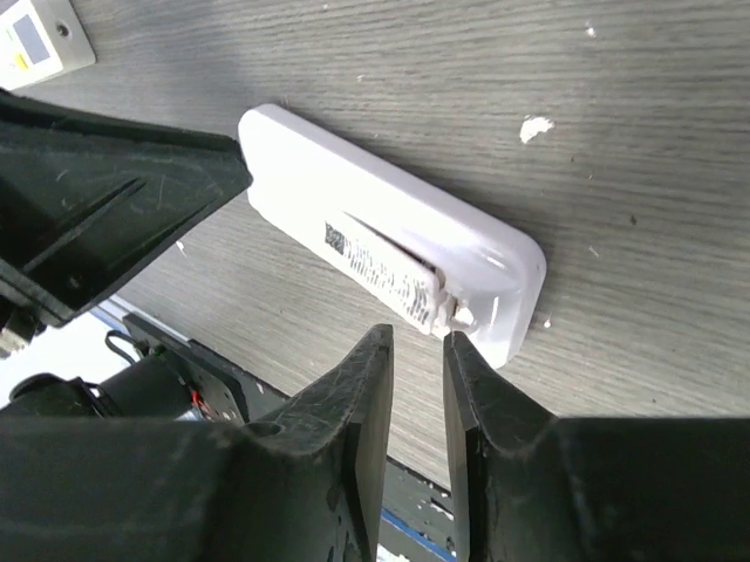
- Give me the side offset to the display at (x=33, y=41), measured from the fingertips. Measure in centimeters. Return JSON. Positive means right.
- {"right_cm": -21.3}
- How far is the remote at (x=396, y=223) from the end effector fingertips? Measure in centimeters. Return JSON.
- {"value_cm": 3.6}
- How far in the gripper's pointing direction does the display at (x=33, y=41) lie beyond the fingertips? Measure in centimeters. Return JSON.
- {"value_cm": 19.4}
